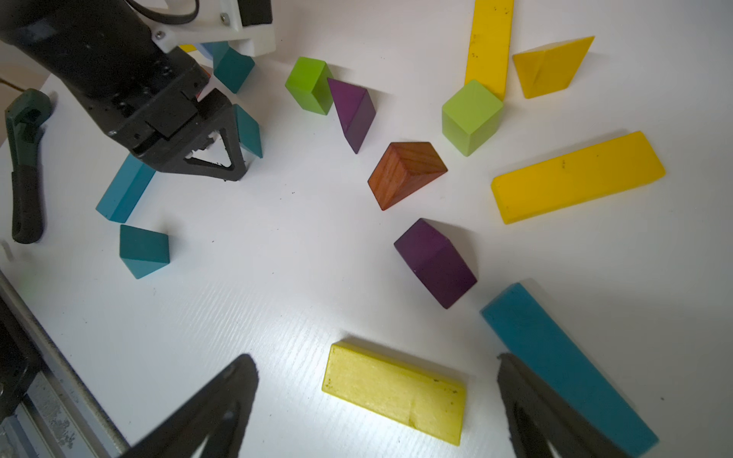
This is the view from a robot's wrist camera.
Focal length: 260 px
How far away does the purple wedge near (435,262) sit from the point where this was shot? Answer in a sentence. Looking through the camera, the purple wedge near (435,262) is about 0.162 metres away.
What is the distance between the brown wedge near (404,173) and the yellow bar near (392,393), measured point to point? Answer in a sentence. Measured in 3D, the distance from the brown wedge near (404,173) to the yellow bar near (392,393) is 0.133 metres.
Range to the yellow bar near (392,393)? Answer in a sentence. Along the camera's viewing axis, the yellow bar near (392,393) is 0.161 metres out.
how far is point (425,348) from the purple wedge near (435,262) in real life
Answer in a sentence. The distance separating the purple wedge near (435,262) and point (425,348) is roughly 0.059 metres.
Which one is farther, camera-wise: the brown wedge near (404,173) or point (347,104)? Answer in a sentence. Of the brown wedge near (404,173) and point (347,104), the more remote from the camera is point (347,104).
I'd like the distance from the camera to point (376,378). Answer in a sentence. In this image, the depth of point (376,378) is roughly 0.165 metres.
